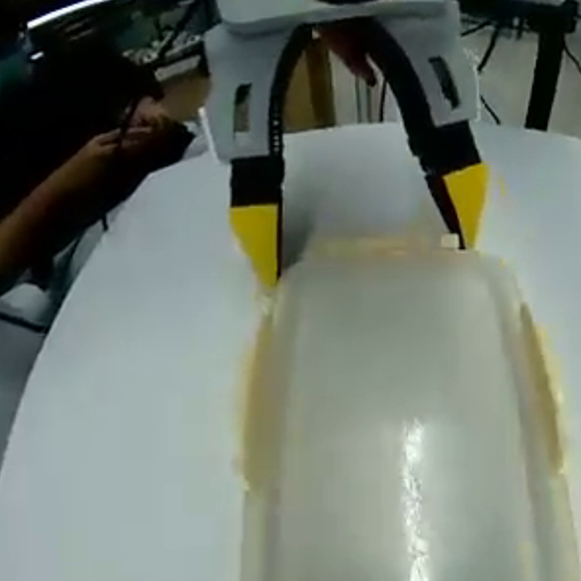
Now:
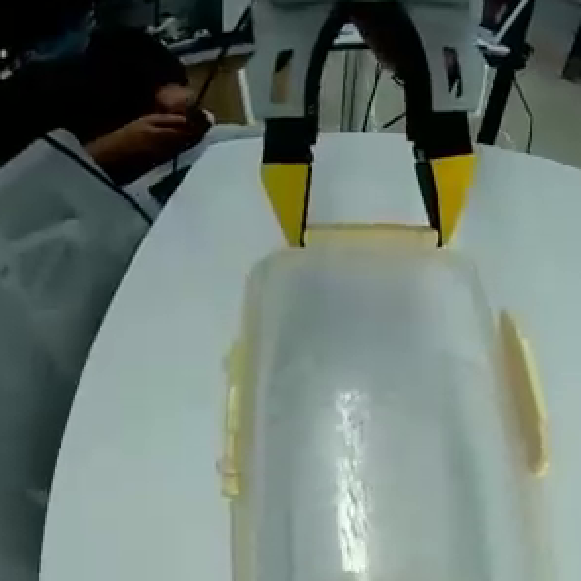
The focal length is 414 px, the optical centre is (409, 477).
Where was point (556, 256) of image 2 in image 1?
out of view
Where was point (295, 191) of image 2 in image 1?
moved
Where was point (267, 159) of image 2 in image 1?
moved
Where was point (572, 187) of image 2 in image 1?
out of view
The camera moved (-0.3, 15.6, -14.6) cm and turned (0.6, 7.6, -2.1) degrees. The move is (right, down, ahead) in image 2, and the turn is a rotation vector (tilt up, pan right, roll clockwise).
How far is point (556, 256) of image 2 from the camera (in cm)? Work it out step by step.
Match in image 1: out of view, so can't triangulate
Depth by eye ≈ 33.5 cm
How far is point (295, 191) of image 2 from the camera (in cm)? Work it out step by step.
Match in image 1: it moved, so can't triangulate
Depth by eye ≈ 14.2 cm
